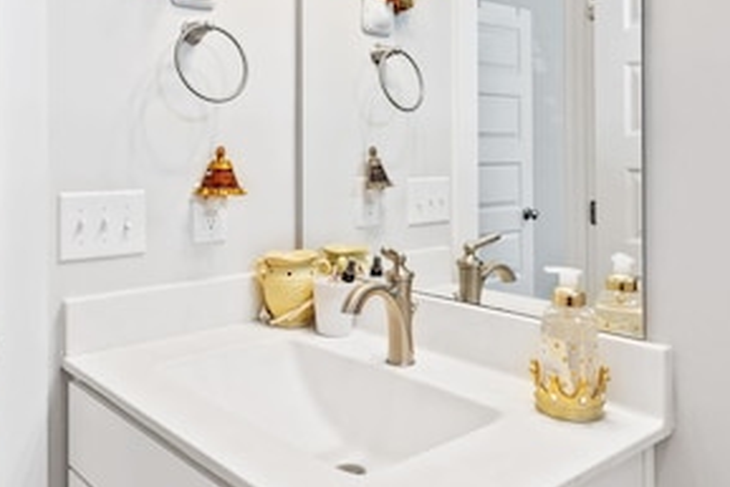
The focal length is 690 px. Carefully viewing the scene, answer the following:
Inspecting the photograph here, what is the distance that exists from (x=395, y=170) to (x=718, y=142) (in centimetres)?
67

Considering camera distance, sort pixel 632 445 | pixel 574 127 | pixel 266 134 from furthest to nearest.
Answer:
pixel 266 134 > pixel 574 127 > pixel 632 445

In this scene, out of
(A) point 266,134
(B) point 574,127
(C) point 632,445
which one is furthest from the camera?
(A) point 266,134

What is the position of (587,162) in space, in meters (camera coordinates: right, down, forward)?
(0.36, -0.14, 1.19)

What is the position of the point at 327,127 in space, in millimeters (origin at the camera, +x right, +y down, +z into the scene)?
(-92, -273, 1575)

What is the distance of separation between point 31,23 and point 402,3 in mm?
765

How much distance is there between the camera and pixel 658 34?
3.41ft

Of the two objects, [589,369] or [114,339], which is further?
[114,339]

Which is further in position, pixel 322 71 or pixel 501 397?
pixel 322 71

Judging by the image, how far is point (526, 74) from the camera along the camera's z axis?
4.15 ft

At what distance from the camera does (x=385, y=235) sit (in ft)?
5.10

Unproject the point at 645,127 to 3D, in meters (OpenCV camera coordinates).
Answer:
(0.41, -0.18, 1.07)

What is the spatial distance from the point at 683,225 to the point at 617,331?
0.19 meters

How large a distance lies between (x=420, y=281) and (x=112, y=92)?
721 millimetres

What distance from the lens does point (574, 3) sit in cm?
117

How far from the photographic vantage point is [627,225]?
3.71 ft

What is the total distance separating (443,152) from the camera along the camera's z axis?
4.68ft

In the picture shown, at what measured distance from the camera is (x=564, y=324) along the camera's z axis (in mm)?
1093

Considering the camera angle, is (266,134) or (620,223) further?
(266,134)

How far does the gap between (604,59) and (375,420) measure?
72 centimetres

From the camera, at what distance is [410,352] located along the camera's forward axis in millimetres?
1296

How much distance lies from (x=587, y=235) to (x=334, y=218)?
0.60 metres

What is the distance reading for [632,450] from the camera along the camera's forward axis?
1.01 meters
